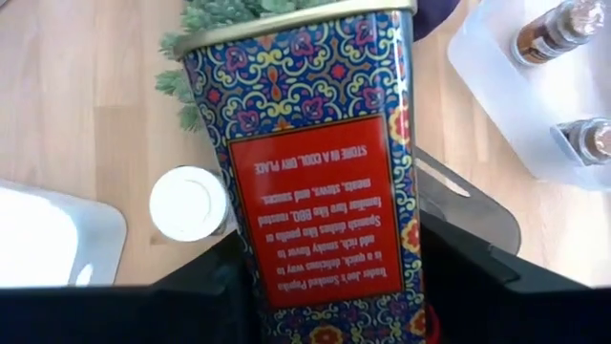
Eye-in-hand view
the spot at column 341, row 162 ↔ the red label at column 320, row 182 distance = 0.6 centimetres
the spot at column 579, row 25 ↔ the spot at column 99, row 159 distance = 43.2 centimetres
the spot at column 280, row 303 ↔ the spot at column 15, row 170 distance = 33.3 centimetres
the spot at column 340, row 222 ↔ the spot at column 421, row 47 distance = 30.0 centimetres
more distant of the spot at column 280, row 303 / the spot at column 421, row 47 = The spot at column 421, row 47
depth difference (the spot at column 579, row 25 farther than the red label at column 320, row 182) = 19.3 centimetres
